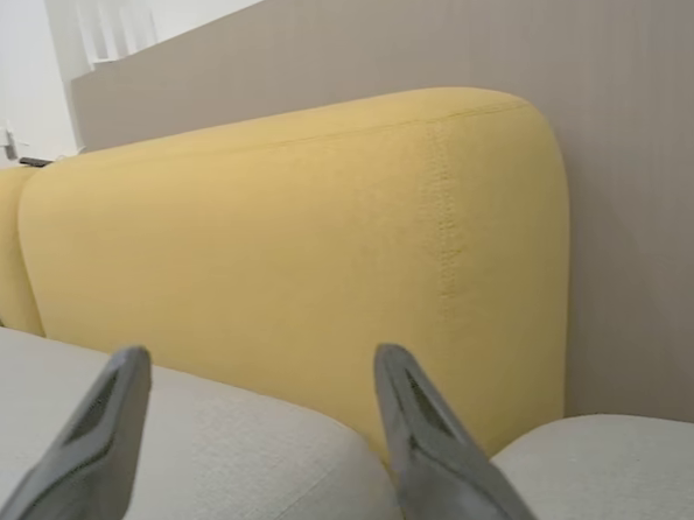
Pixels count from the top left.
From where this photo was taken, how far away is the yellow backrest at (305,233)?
26.5 inches.
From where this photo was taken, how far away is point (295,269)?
27.2 inches.
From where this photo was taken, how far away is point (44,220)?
45.1 inches.
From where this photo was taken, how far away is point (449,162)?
23.7 inches.
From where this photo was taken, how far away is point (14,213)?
50.0 inches.
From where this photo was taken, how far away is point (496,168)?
24.8 inches.
